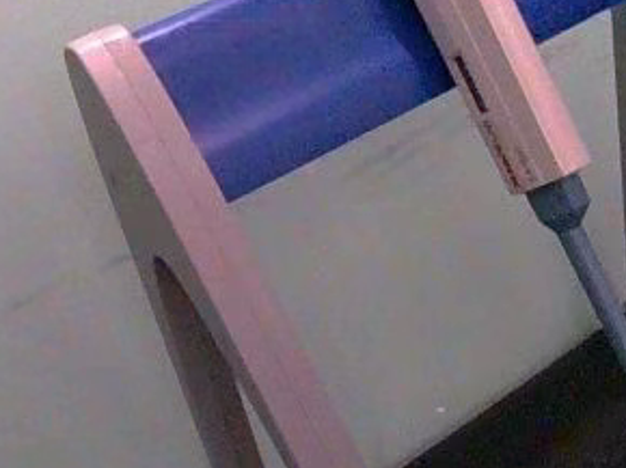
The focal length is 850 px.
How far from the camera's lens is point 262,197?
1.318ft

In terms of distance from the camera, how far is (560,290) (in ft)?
1.607

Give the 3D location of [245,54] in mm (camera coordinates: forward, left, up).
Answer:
(208, 17, 44)

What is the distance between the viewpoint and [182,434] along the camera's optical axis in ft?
1.344

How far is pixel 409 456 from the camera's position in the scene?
1.483 ft

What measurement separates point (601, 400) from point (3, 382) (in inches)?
10.21

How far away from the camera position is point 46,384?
374mm

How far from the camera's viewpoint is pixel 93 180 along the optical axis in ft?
1.201

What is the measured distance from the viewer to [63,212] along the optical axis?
0.364m

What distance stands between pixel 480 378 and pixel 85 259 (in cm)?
22.4

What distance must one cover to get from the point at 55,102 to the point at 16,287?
0.083 m

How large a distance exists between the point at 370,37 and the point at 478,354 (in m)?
0.281

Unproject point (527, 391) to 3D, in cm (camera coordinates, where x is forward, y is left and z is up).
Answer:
(41.9, -10.0, -7.4)

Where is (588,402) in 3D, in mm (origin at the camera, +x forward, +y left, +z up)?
(385, -117, -72)

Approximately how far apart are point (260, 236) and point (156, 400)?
0.093 metres

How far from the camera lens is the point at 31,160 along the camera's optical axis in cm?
35.3

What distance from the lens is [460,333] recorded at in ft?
1.522

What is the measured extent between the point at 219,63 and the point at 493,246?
290 millimetres
